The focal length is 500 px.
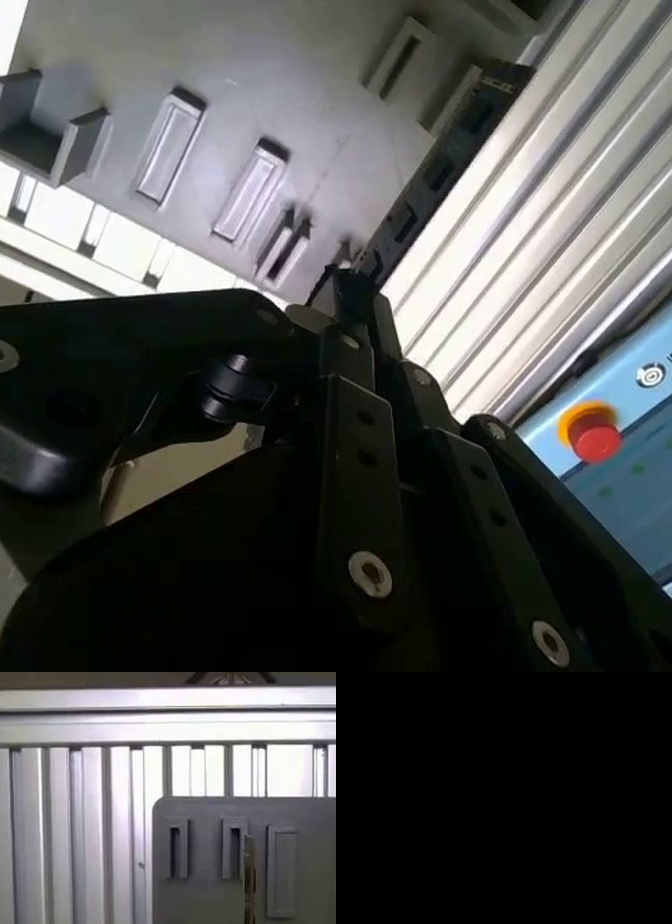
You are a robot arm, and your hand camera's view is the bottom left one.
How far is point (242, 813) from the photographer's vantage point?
312 mm

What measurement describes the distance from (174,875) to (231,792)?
65 millimetres

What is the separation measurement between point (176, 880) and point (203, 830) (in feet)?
0.121

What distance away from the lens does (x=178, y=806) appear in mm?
316

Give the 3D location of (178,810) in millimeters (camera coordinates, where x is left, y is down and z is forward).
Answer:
(-7, 8, 316)

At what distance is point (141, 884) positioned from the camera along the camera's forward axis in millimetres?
326

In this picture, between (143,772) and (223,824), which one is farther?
(143,772)

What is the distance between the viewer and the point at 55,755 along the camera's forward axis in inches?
13.17

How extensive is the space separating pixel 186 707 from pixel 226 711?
26 mm

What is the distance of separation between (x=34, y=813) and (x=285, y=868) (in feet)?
0.547

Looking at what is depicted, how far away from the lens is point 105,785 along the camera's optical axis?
332 mm

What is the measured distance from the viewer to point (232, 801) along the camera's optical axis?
0.314m

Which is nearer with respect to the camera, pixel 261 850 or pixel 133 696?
pixel 261 850

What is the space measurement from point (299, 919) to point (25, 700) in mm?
226

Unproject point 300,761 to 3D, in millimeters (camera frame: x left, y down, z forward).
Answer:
(-86, -23, 319)

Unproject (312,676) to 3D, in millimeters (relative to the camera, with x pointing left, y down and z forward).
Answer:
(-324, -270, 1119)

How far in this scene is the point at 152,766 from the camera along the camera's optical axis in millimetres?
328

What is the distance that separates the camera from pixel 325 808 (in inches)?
12.13

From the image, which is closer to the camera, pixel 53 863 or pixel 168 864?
pixel 168 864

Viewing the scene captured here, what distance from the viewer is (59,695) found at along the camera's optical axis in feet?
1.095

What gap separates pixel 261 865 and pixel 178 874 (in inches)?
2.05
